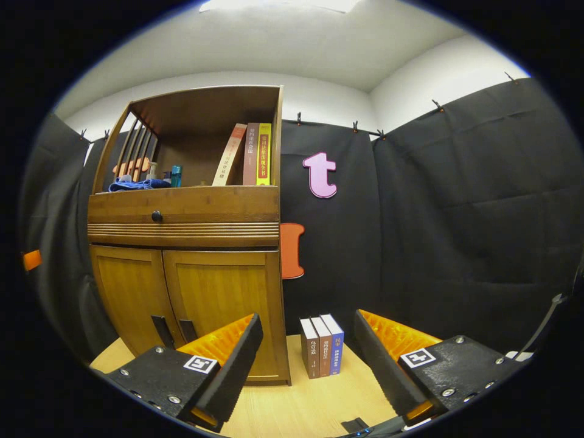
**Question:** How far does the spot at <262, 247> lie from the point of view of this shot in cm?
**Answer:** 43.5 cm

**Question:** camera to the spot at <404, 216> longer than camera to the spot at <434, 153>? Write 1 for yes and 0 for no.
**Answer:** 1

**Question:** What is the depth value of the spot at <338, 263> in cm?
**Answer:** 97.7 cm

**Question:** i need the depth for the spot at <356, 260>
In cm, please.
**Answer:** 99.9 cm

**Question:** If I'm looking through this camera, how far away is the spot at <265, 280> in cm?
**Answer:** 42.1 cm

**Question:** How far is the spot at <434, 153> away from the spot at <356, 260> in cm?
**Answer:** 78.6 cm

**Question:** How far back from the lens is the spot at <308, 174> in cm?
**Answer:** 101.0 cm

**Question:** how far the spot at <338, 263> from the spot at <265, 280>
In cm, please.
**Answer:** 64.4 cm

